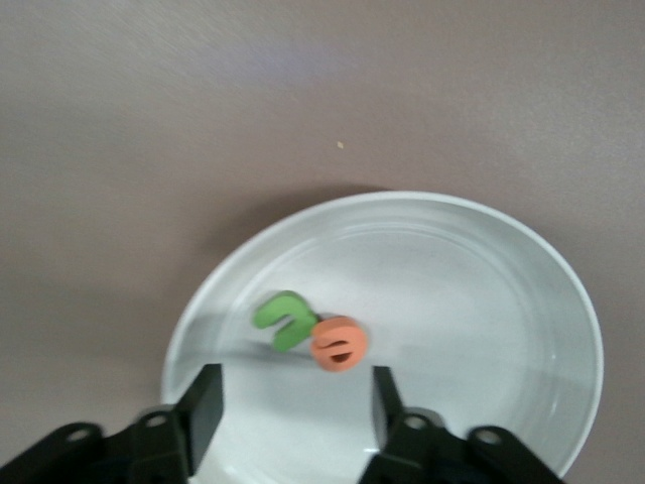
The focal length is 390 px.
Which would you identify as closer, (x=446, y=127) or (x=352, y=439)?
(x=446, y=127)

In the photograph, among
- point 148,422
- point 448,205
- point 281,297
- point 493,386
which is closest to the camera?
point 148,422

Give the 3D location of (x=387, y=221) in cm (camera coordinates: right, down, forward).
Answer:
(2.7, -1.0, 16.7)

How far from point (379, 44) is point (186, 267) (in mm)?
128

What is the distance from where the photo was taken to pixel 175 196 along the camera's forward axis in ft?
0.560

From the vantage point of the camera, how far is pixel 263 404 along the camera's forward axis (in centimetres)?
19.8

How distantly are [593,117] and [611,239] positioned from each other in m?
0.060

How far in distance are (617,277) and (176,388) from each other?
21.8 centimetres

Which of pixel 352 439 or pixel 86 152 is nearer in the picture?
pixel 86 152

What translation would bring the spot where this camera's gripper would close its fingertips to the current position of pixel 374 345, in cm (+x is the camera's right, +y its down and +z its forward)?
(3.5, -0.9, 2.9)

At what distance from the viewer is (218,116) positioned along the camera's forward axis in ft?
0.534

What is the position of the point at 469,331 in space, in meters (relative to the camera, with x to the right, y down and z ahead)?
(0.072, 0.044, 0.193)

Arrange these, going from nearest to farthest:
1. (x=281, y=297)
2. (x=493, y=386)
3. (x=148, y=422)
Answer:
(x=148, y=422), (x=281, y=297), (x=493, y=386)

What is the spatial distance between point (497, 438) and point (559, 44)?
0.158 metres

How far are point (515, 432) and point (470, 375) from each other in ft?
0.136

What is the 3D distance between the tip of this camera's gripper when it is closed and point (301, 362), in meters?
0.029

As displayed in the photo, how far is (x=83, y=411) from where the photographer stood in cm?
19.7

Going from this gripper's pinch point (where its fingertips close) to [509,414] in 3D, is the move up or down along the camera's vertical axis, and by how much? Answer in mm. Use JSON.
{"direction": "down", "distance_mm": 31}

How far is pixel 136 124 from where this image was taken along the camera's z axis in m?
0.162

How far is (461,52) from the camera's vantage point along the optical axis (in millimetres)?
162

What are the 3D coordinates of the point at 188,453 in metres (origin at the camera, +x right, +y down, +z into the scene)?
(-0.042, 0.064, 0.119)

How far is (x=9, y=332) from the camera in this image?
18.3 centimetres

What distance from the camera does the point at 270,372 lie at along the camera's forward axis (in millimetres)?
193

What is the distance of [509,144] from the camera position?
0.173 metres

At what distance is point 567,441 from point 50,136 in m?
0.276

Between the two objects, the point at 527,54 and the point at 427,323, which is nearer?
the point at 527,54

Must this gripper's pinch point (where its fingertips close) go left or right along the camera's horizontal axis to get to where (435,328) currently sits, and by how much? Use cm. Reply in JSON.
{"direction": "right", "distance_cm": 6.5}
